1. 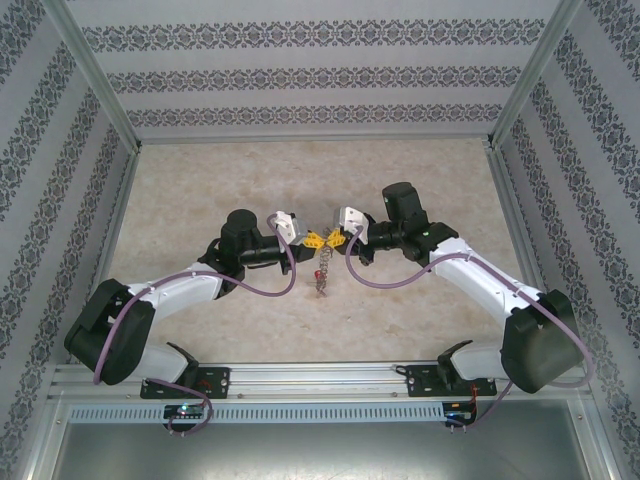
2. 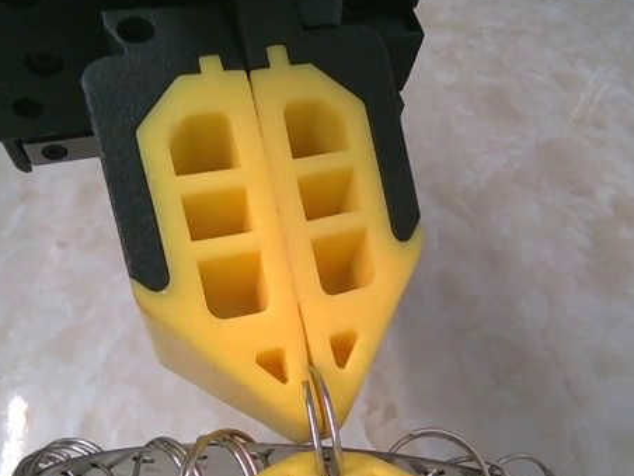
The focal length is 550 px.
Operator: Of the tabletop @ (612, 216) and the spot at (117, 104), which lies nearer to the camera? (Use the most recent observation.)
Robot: The spot at (117, 104) is closer to the camera.
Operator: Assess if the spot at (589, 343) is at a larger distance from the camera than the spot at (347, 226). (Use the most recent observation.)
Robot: Yep.
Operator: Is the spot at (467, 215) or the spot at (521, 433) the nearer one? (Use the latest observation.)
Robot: The spot at (521, 433), I think.
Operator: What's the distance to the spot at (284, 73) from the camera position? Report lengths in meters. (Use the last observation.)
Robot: Roughly 0.099 m from the viewpoint.
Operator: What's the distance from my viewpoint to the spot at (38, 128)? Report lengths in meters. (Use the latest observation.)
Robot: Close to 0.124 m.
